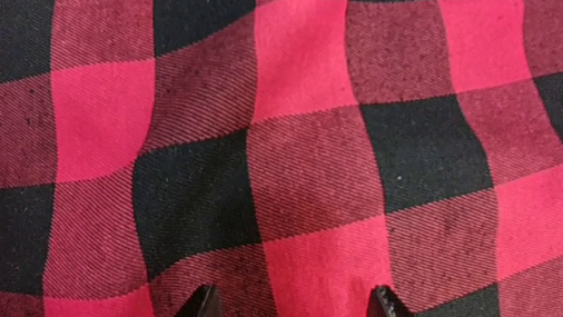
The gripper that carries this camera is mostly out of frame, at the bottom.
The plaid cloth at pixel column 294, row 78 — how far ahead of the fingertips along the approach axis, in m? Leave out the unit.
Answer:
0.054
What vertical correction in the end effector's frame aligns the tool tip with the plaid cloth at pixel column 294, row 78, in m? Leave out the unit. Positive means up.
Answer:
0.044
